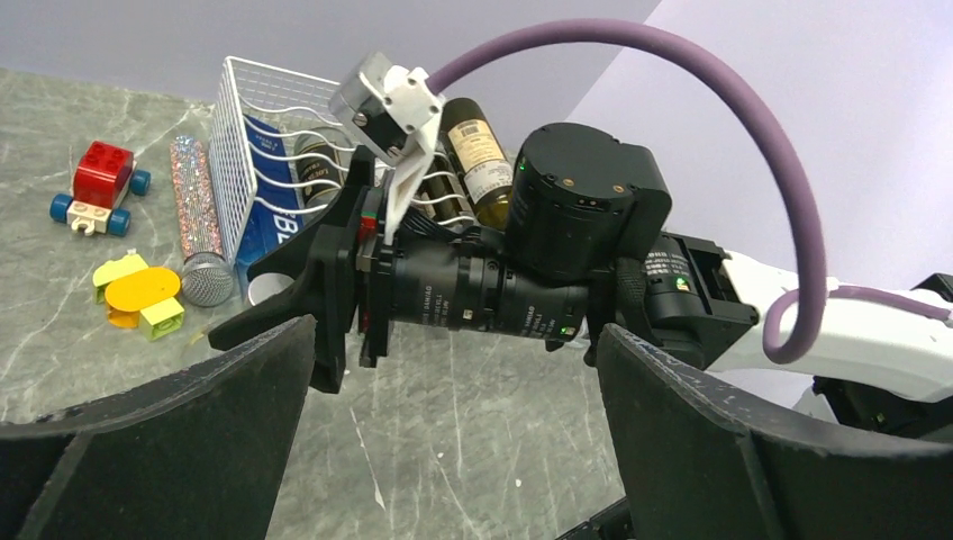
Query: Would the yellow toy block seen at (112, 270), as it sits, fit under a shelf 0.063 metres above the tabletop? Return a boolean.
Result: True
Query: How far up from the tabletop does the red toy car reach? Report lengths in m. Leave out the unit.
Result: 0.068
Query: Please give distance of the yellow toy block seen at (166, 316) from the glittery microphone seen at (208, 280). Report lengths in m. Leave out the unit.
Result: 0.051
